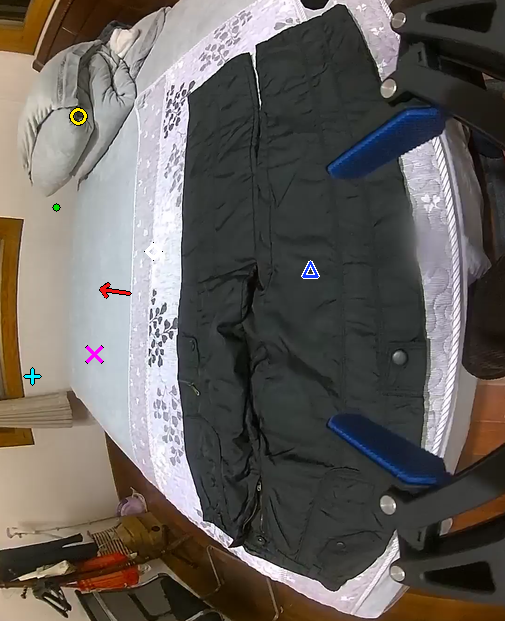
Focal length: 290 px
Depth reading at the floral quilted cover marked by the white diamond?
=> 66.6 cm.
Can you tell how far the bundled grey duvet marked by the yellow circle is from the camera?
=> 78.2 cm.
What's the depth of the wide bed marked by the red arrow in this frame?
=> 96.6 cm.
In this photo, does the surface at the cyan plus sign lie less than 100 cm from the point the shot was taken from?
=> No.
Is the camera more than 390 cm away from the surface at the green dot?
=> No.
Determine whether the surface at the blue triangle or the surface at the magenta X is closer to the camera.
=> The surface at the blue triangle.
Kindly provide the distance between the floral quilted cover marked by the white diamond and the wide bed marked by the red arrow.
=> 44.2 cm.
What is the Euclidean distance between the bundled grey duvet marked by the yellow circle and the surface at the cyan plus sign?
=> 173.7 cm.
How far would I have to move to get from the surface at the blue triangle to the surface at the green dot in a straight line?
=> 211.8 cm.
